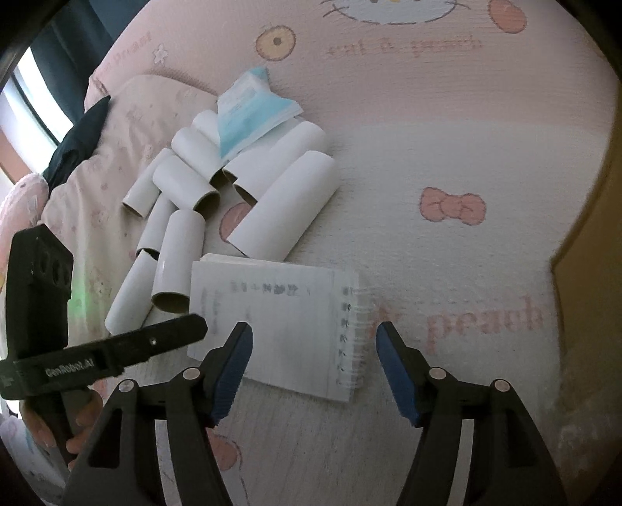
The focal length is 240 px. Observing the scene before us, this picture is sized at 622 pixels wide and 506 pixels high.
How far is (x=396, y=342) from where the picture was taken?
0.092 meters

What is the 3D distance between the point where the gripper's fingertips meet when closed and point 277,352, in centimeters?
2.7

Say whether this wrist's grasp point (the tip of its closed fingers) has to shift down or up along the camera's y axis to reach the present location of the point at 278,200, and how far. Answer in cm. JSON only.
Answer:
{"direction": "up", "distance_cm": 8.3}

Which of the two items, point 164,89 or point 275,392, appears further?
point 164,89

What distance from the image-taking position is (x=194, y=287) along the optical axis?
15.9cm

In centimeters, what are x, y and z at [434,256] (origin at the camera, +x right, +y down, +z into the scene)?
(7.8, -0.4, 13.7)

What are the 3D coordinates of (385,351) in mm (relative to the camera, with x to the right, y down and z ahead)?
(33, 39, 96)

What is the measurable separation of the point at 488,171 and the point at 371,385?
18.9 centimetres

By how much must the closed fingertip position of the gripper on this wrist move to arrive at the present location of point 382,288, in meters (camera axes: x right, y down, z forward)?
(0.042, -0.021, 0.011)

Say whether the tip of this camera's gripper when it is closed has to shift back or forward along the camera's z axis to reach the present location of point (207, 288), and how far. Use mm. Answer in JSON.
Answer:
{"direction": "forward", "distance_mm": 25}

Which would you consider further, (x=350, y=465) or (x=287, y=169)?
(x=287, y=169)

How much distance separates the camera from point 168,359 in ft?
0.560

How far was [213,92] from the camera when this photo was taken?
0.989 ft

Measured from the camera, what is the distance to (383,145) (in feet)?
0.683

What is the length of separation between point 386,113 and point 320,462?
0.334 meters

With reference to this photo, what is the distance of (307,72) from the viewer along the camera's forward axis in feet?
0.854

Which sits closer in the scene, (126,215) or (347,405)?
(347,405)

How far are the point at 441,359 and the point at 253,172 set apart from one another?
0.201 meters

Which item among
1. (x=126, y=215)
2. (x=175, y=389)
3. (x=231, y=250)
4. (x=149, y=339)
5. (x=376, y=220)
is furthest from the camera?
(x=126, y=215)

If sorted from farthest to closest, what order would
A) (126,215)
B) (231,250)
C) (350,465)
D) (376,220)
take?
(126,215)
(231,250)
(376,220)
(350,465)

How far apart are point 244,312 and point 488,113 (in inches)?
12.99

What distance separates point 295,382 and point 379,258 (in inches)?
3.68

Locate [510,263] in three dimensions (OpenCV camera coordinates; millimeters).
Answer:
(127, 0, 112)

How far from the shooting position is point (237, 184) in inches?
7.59

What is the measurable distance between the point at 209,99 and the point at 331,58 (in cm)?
22.0

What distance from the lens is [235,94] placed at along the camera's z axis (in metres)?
0.235

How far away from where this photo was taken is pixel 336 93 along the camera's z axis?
0.268 m
